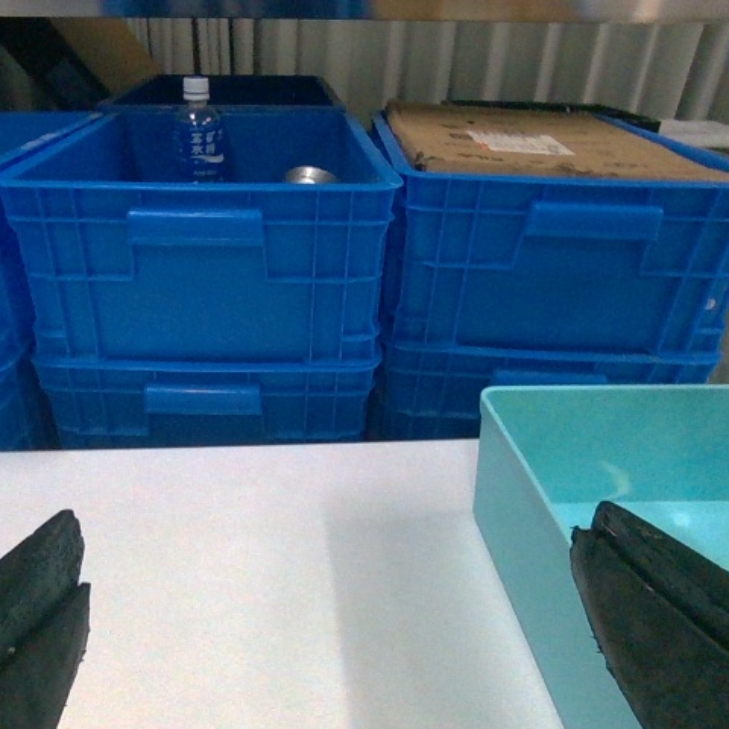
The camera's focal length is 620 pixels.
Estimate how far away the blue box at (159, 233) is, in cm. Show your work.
Physical size ≈ 28.6 cm
Opposite edges: (18, 232), (384, 237)
Size in pixels = √((384 − 18)² + (237 − 232)²) = 366 px
Distance from the camera = focal length × physical size / size in pixels = 620 × 28.6 / 366 = 48.4 cm
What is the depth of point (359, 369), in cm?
53.7
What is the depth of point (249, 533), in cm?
43.7
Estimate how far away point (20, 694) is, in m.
0.080
